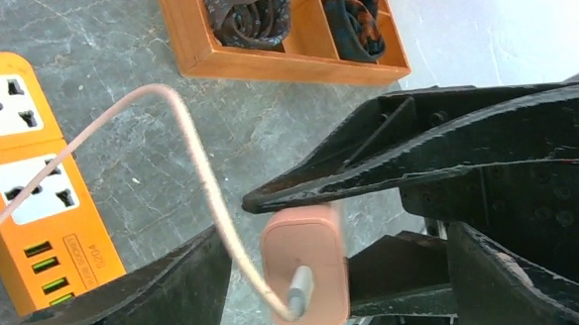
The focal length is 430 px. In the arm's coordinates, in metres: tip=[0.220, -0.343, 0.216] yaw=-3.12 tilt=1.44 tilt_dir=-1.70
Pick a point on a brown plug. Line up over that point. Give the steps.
Brown plug: at (303, 235)
Where the gripper would land: (102, 312)
Offset right in the picture ≈ -0.014 m (measured parallel to the ground, though from here the point appears right of the landing spot)
Offset up in the picture ≈ -0.004 m
Picture right, in the arm's axes = (cos(yaw), sin(yaw)) = (cos(-3.12), sin(-3.12)) = (-1.000, -0.022)
Picture up, in the arm's axes = (-sin(yaw), cos(yaw)) = (0.022, -1.000)
Move = offset right · picture right + offset up · picture up = -0.014 · (-1.000, -0.022) + (-0.004) · (0.022, -1.000) = (0.014, 0.004) m
Target = tip + move = (0.220, -0.343) + (0.014, 0.004) = (0.234, -0.339) m
Length of the move = √(0.014² + 0.004²) = 0.015 m
Already lined up (within 0.02 m)? 0.015 < 0.02, so yes
